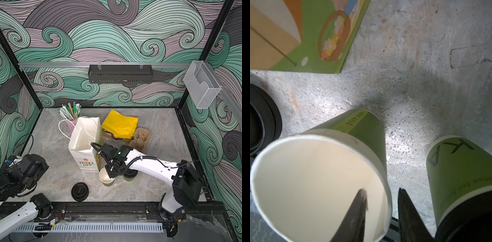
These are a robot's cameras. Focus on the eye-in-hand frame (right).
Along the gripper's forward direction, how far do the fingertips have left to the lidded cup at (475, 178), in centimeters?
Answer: 0.5 cm
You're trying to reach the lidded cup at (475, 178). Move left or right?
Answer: right
